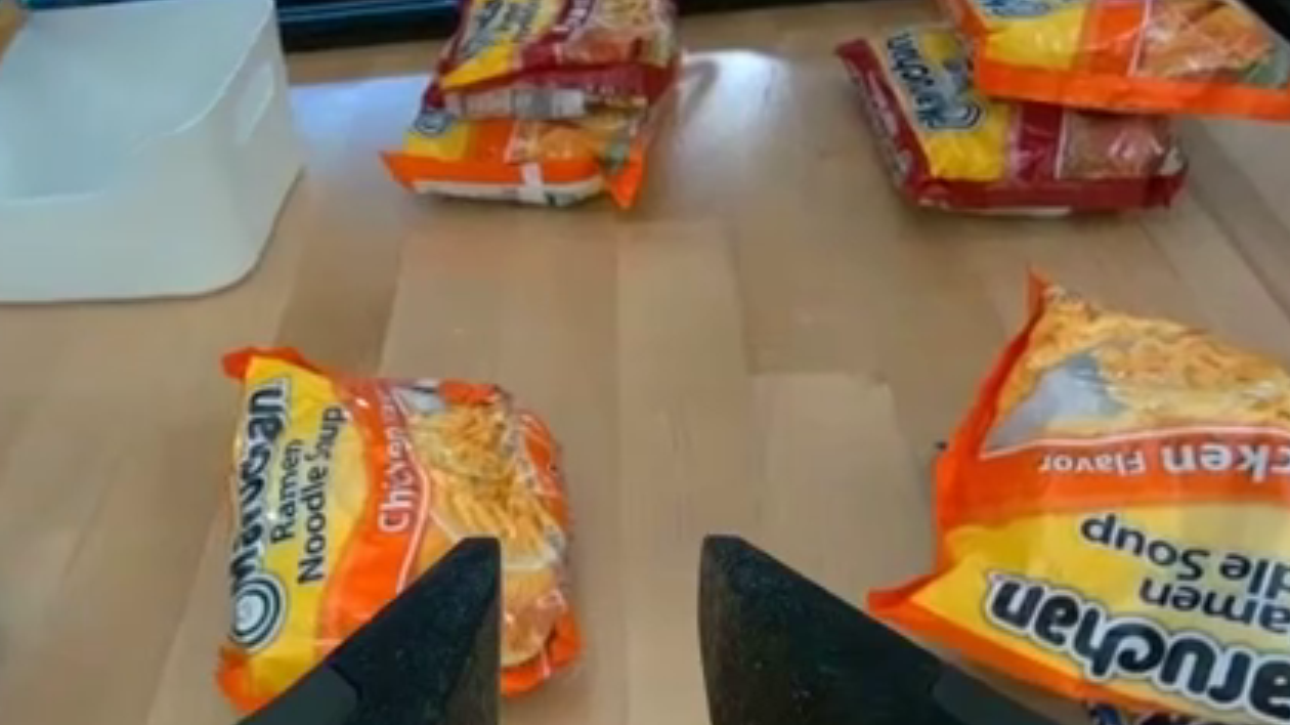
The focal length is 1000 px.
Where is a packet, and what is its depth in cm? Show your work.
Location: (388, 465)
Edge pixels: (234, 529), (566, 529)
Size in pixels = 566 - 234 = 332 px
Physical size: about 9.7 cm
Depth = focal length * physical size / size in pixels = 1000 * 9.7 / 332 = 29.2 cm
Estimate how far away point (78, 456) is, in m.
0.375
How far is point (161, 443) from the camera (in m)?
0.373
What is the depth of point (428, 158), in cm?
44.4
